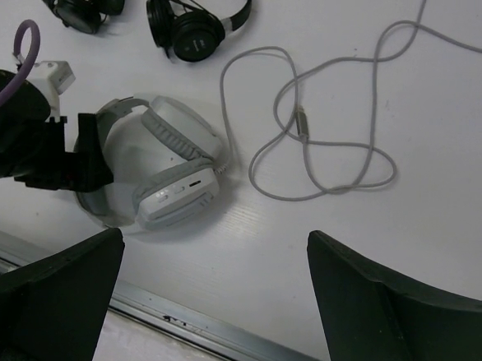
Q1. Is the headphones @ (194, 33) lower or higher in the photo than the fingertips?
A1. higher

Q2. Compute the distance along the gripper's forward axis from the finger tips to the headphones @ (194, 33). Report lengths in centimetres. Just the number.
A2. 38.0

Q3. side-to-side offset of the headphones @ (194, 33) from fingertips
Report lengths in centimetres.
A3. 4.1 left

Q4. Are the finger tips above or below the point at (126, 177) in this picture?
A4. below

